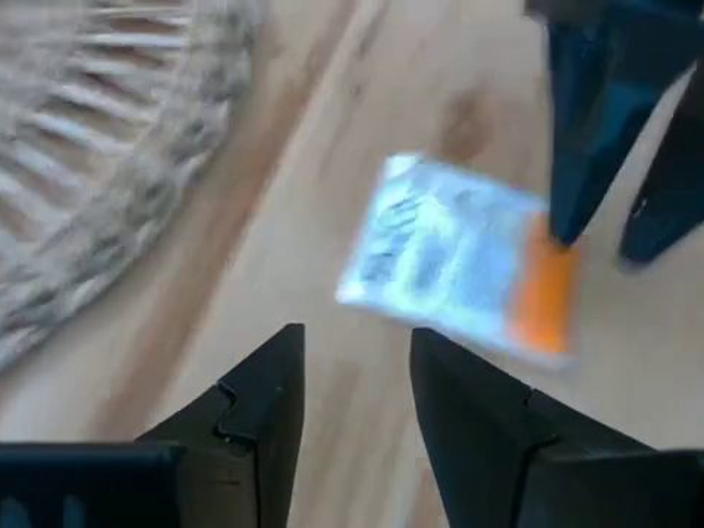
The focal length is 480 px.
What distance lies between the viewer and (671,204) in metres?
0.16

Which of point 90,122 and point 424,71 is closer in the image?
point 90,122

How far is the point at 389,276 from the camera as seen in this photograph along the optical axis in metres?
0.17

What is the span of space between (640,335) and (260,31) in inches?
7.62

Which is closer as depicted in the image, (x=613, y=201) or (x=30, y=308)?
(x=30, y=308)

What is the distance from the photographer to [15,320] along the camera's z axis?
0.15m

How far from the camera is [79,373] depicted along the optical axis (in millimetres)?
147

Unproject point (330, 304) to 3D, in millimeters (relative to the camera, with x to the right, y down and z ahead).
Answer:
(-8, 14, 168)

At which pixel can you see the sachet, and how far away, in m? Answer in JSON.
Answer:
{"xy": [453, 263], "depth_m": 0.181}

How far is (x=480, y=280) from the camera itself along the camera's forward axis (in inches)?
7.11

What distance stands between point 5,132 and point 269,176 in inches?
3.76

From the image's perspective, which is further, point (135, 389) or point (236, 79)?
point (236, 79)

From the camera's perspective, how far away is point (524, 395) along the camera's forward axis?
0.07 metres

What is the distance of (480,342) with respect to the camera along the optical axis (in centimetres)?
17.3

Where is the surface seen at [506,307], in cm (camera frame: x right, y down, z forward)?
(5.7, 1.6, 17.9)

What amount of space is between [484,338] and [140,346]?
0.393ft

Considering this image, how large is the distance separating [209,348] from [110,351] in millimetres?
32

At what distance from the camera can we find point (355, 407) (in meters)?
0.16
